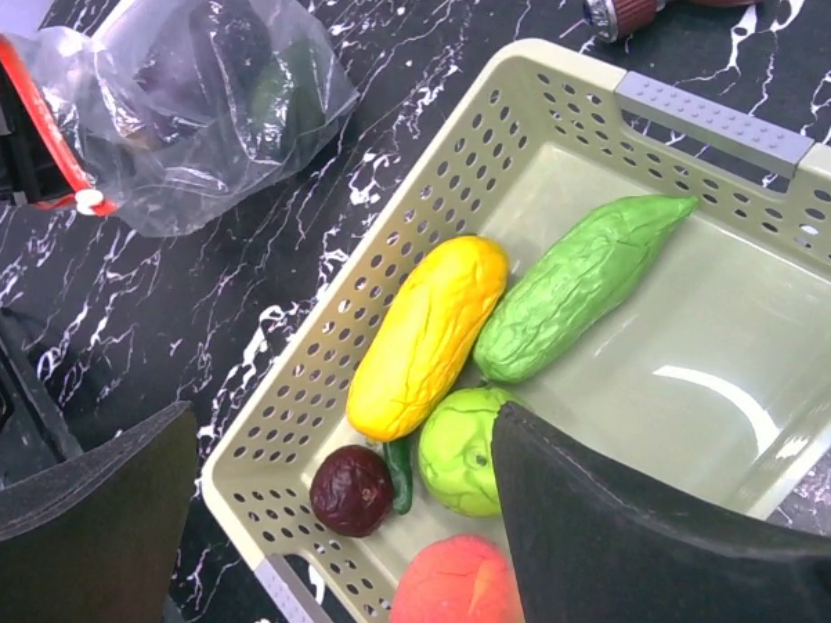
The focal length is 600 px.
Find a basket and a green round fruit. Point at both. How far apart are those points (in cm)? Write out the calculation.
Basket: at (718, 380), depth: about 28.8 cm
Green round fruit: at (458, 473), depth: about 27.9 cm
Gap across the image: about 13.5 cm
Depth gap = 28.8 - 27.9 = 0.9 cm
Distance = sqrt(gap across the image^2 + depth gap^2) = sqrt(13.5^2 + 0.9^2) = 13.5 cm
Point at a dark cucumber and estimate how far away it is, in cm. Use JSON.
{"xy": [396, 449], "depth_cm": 33.7}
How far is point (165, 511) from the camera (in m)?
0.122
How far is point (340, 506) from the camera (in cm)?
33.0
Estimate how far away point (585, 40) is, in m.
0.366
